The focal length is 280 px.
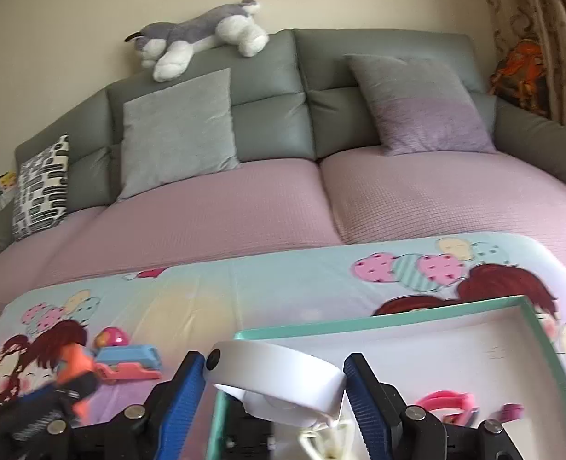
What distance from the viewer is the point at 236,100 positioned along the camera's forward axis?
3.024ft

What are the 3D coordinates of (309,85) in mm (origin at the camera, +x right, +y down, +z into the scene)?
(101, -535, 944)

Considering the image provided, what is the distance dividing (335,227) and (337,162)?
353 mm

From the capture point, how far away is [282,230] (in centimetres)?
48.0

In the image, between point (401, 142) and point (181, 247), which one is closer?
point (181, 247)

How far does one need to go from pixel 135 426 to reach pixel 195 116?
0.889 metres

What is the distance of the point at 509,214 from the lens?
419 millimetres

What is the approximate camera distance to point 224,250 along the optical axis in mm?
449

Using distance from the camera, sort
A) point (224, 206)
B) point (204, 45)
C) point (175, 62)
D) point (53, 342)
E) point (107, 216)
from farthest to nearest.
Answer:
point (204, 45), point (175, 62), point (107, 216), point (224, 206), point (53, 342)

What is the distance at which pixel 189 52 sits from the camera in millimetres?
896

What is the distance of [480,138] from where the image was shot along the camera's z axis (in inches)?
27.94

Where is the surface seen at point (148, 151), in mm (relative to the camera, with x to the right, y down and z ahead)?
(-410, -261, 795)

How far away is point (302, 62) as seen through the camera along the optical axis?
937 mm

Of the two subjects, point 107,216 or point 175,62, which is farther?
point 175,62

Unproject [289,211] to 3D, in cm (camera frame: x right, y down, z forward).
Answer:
(1.2, -3.6, 53.5)

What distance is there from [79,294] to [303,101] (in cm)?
88.2

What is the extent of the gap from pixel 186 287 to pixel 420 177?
1.684 feet

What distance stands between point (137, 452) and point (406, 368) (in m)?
0.219

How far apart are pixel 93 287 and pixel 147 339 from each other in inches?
8.36

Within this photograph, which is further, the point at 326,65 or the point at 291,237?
the point at 326,65

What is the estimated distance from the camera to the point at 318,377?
9.1 centimetres

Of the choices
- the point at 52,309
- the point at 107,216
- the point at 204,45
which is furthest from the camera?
the point at 204,45

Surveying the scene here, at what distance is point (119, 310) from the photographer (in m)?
0.337
